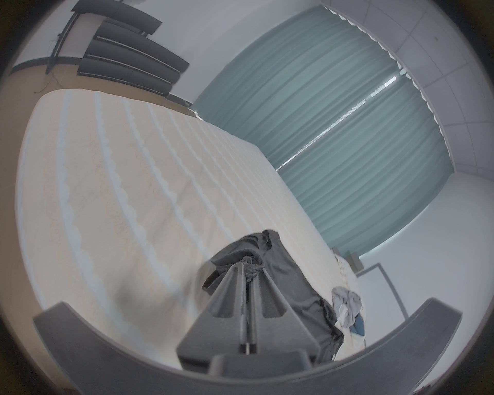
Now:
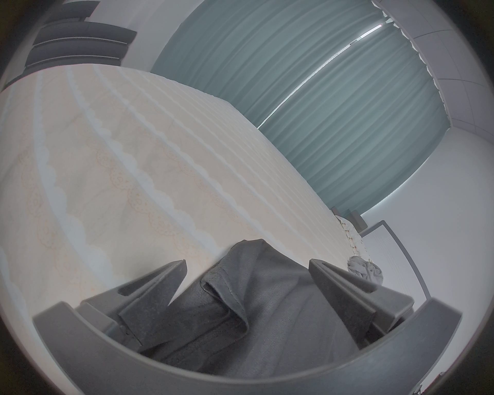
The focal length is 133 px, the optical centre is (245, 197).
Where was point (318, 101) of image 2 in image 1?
[330, 153]
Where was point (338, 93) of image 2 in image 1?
[347, 148]
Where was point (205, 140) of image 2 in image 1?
[250, 190]
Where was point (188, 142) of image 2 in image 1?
[244, 192]
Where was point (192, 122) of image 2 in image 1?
[243, 176]
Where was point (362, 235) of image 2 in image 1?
[357, 275]
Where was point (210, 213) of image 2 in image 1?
[255, 227]
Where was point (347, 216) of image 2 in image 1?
[346, 257]
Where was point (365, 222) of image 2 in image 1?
[362, 264]
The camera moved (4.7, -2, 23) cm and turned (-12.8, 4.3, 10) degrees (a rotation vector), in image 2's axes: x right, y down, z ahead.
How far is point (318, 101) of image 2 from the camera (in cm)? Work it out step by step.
Same point in image 1: (330, 153)
Lens distortion: too large to triangulate
Depth ≈ 99.9 cm
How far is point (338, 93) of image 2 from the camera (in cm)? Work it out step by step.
Same point in image 1: (347, 148)
Lens distortion: too large to triangulate
Depth ≈ 90.6 cm
